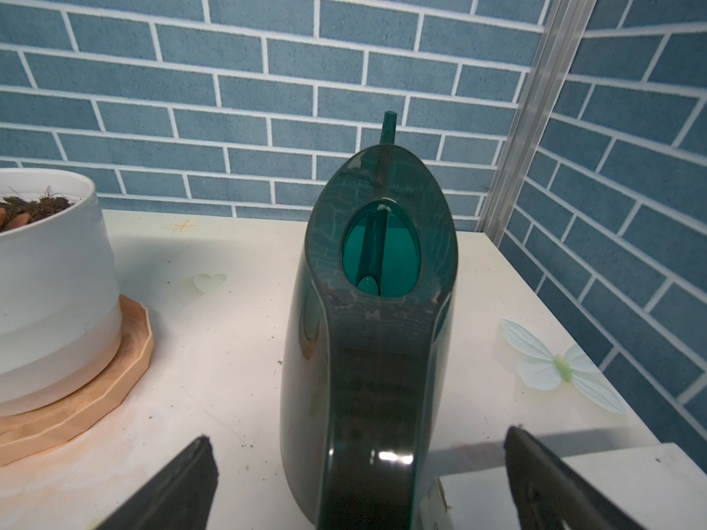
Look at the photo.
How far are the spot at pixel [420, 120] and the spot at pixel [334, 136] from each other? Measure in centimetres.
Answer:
12.6 centimetres.
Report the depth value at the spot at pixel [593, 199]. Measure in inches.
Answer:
13.9 inches.
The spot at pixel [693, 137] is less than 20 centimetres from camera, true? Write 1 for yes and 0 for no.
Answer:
0
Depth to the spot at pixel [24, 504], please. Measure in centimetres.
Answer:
16.0 centimetres.
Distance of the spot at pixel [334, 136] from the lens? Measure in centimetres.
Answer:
42.9 centimetres.
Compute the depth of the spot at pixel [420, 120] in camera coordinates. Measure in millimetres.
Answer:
435 millimetres.
